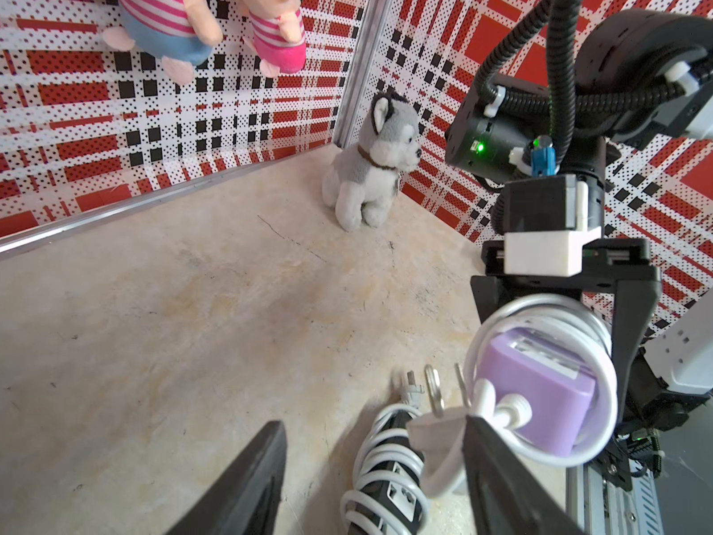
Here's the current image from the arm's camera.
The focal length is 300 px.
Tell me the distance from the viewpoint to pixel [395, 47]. The camera is 27.4 inches from pixel [395, 47].
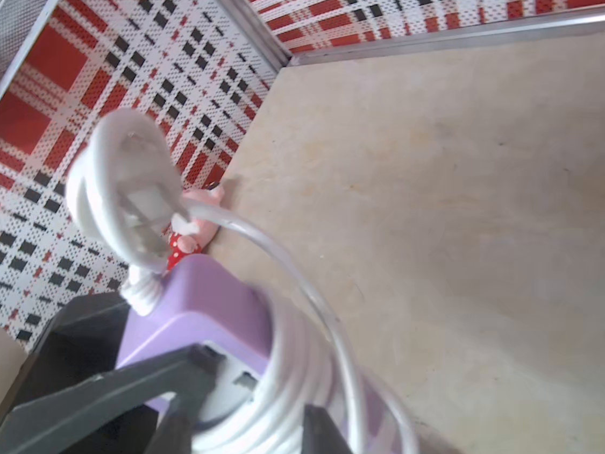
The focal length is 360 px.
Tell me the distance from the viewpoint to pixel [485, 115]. The camera is 18.3 inches from pixel [485, 115].
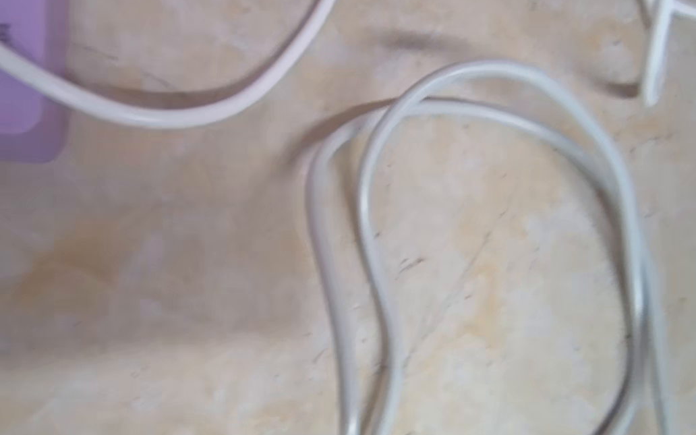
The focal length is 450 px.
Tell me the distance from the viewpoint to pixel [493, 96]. The camera is 10.5 inches from pixel [493, 96].
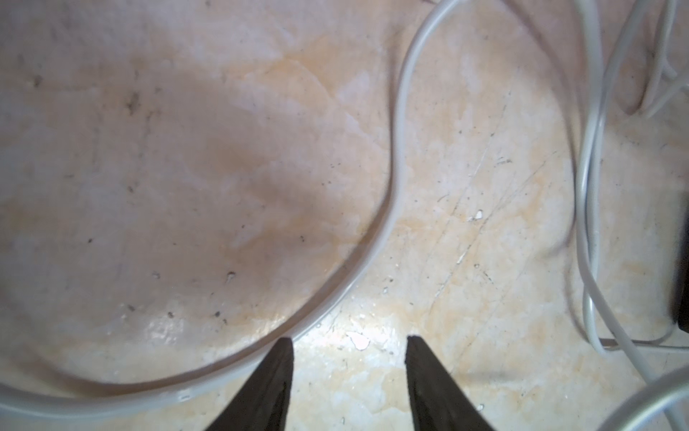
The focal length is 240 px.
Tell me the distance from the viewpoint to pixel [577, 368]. The camera is 9.2 inches from pixel [577, 368].
